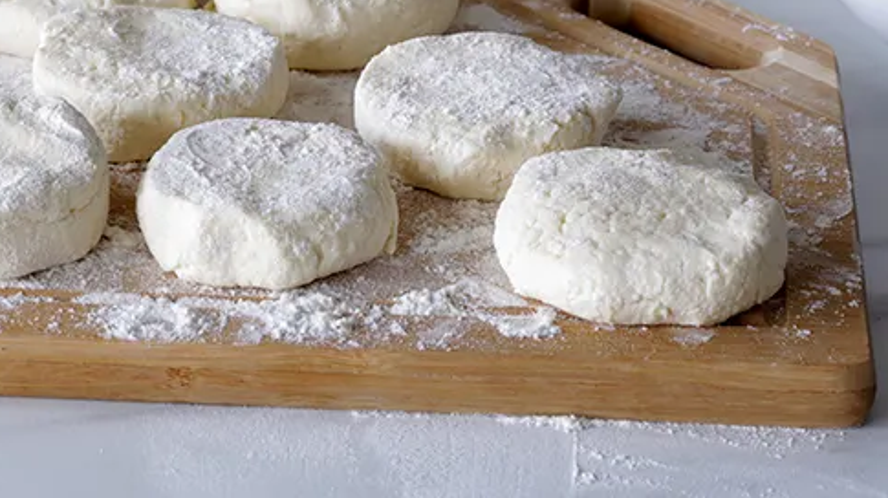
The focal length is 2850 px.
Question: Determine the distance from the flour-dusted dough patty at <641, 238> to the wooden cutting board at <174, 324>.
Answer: That's roughly 13.5 centimeters.

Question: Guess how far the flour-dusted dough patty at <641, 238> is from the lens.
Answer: The depth is 81.2 centimeters.

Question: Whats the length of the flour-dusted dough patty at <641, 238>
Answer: I'd say 8.3 centimeters.

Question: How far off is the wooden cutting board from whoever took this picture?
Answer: It's roughly 80.7 centimeters from the lens.

